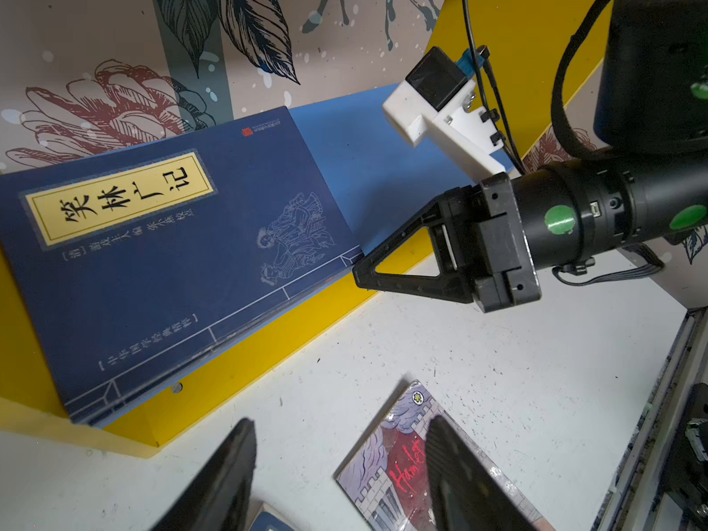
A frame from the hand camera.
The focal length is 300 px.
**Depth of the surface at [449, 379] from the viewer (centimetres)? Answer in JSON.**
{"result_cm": 38.1}

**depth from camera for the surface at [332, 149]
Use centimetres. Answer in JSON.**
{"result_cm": 32.5}

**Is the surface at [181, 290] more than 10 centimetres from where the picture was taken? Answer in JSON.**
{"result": true}

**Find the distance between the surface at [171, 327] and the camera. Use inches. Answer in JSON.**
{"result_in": 6.4}

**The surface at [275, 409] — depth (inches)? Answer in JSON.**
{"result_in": 12.3}

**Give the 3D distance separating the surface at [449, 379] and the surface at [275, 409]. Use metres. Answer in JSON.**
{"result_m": 0.212}

